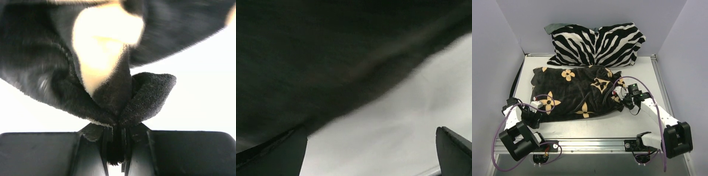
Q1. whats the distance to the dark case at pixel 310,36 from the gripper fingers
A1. approx. 6.7 centimetres

